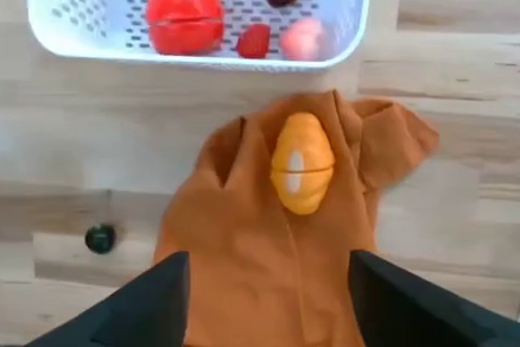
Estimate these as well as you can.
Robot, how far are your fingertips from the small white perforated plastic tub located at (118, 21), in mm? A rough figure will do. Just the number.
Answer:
267
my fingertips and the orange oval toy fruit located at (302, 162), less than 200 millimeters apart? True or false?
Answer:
True.
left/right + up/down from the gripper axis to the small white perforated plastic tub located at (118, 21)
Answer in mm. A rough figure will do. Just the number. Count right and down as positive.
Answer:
[-105, -80]
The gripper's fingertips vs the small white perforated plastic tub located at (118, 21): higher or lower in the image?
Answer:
Lower.
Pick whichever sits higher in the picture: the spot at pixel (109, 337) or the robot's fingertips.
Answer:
The robot's fingertips.
